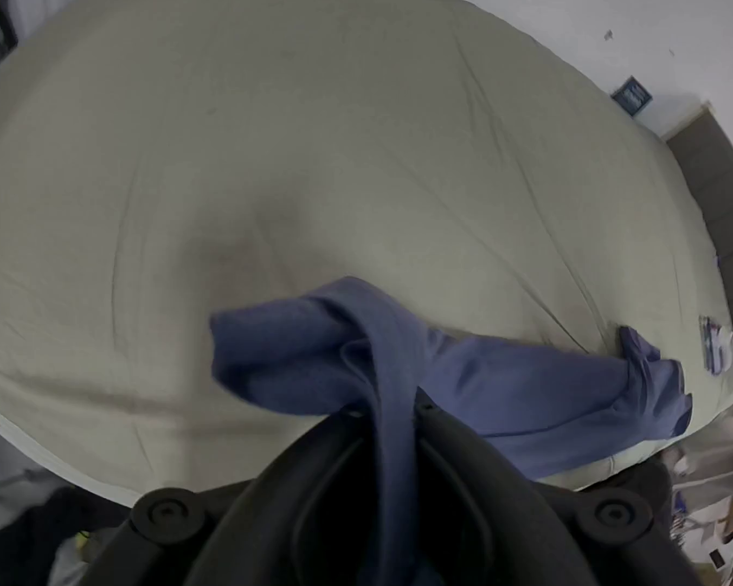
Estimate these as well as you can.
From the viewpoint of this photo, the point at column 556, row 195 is 37 cm away.
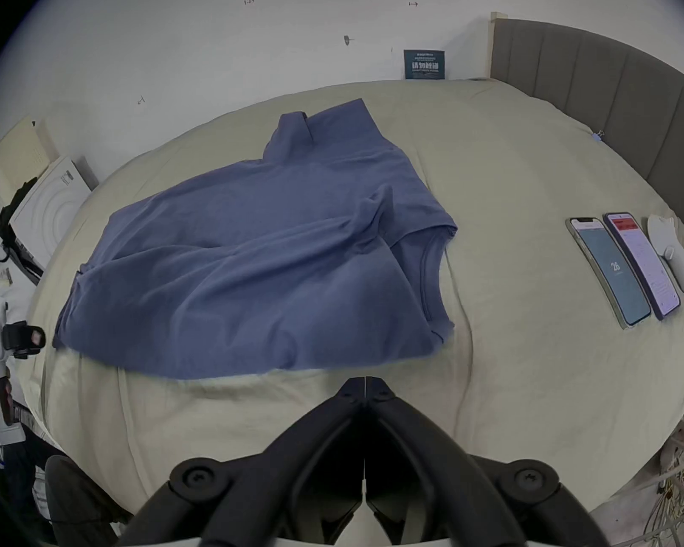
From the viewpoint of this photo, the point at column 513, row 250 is 19 cm away.
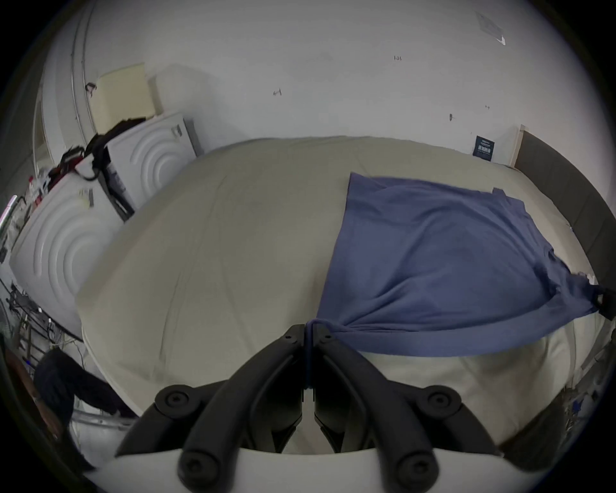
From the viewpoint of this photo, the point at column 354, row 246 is 28 cm away.
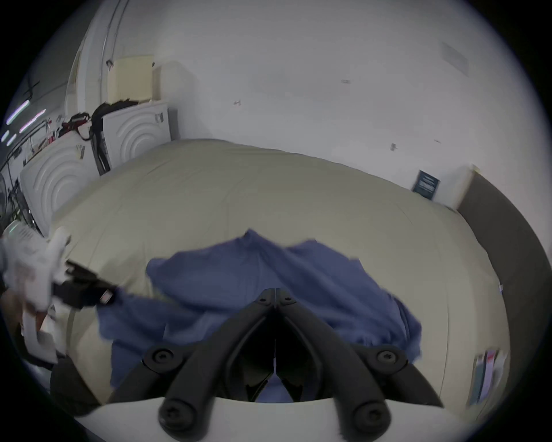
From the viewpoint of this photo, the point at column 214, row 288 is 21 cm away.
